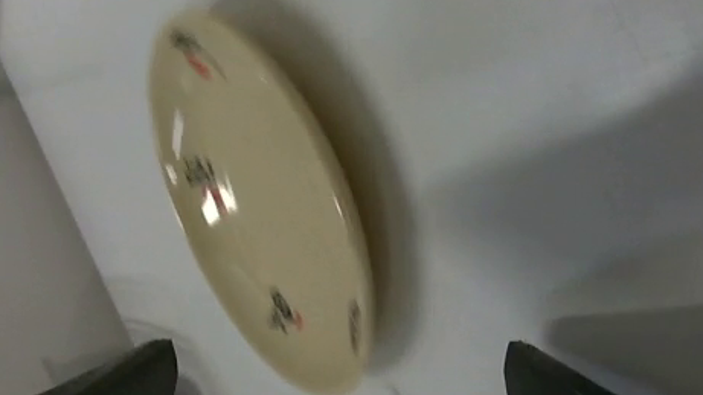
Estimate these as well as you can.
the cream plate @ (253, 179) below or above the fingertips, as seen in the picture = above
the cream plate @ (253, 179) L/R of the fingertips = left
